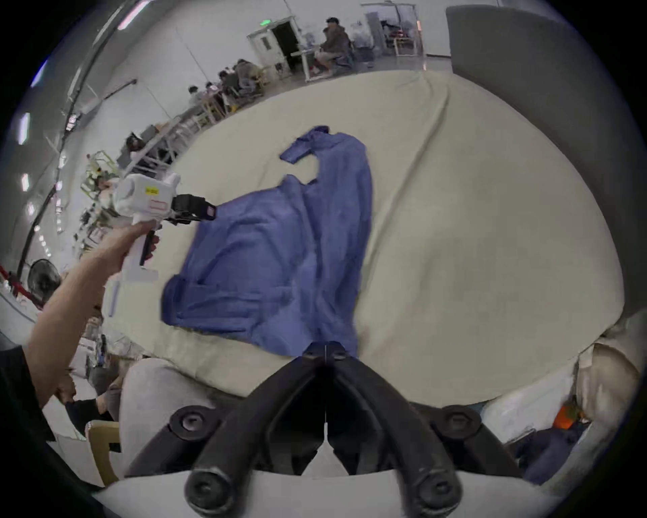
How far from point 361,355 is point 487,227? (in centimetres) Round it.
25 cm
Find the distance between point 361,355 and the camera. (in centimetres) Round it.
20 cm
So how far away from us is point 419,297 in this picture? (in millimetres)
208 mm
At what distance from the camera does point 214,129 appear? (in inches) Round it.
39 in
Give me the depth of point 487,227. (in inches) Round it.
8 in
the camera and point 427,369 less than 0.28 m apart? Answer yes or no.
yes
